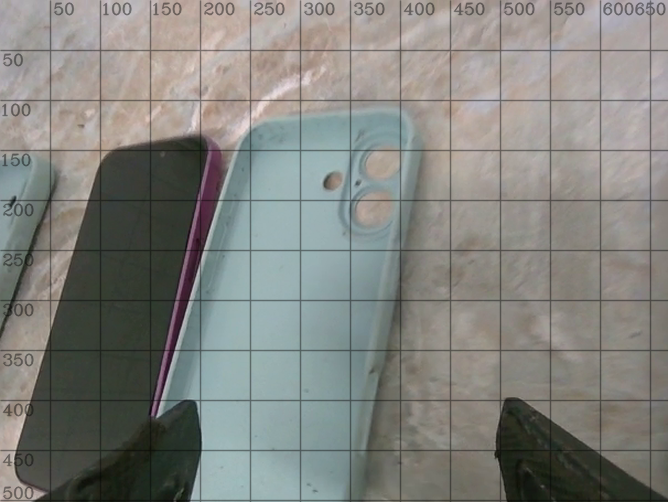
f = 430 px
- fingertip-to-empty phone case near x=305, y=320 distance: 0.06 m
